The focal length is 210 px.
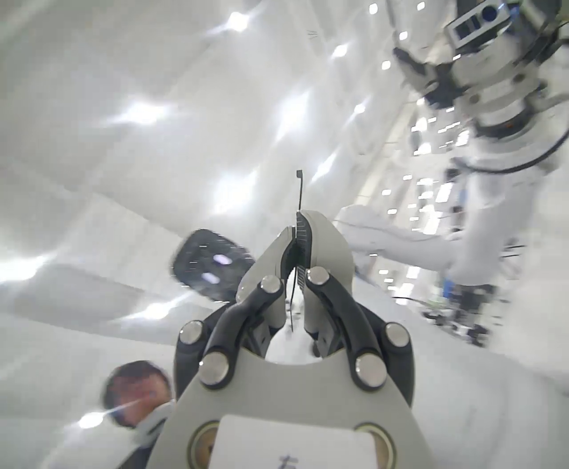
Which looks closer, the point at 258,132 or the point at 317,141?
the point at 258,132

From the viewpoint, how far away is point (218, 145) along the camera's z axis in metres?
3.539

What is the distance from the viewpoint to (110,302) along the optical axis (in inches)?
95.77

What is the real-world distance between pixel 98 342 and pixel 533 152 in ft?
11.901

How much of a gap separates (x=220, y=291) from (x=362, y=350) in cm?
50.3

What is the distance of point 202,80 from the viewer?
3122 millimetres

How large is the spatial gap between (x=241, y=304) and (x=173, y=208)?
12.599 feet

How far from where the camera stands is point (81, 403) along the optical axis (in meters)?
2.189

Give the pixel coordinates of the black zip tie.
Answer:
(300,191)

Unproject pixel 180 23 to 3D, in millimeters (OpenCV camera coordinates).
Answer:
(-1625, -2850, 2728)

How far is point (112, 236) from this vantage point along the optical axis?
2.773 meters

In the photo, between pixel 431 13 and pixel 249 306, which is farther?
pixel 431 13

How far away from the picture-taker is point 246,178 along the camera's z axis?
4.008m

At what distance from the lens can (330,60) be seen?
4.172 meters

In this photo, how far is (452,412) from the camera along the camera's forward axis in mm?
256

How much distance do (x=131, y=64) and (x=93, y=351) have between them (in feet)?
11.898

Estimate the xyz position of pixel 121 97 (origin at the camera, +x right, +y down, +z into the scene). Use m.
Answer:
(-2.305, -1.702, 2.585)

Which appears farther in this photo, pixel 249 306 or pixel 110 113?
pixel 110 113
